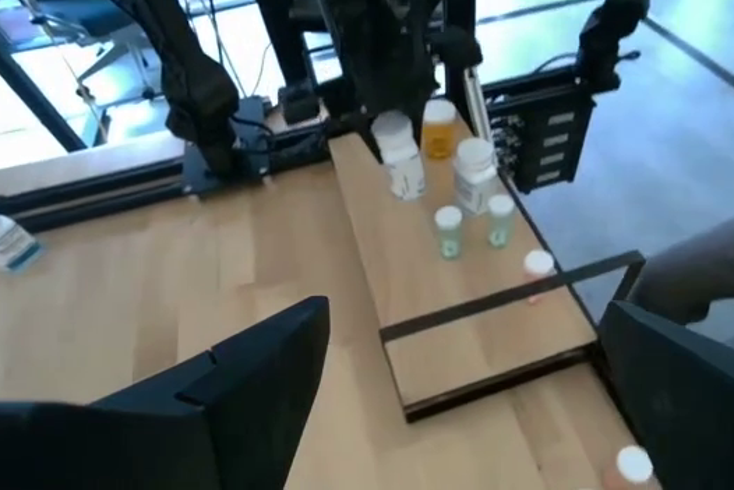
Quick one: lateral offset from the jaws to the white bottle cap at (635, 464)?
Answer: 152 mm to the right
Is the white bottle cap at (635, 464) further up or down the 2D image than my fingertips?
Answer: down
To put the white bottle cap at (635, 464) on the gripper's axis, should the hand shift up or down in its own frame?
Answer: down
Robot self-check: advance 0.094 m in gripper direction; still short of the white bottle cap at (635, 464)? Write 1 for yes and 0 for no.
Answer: 1
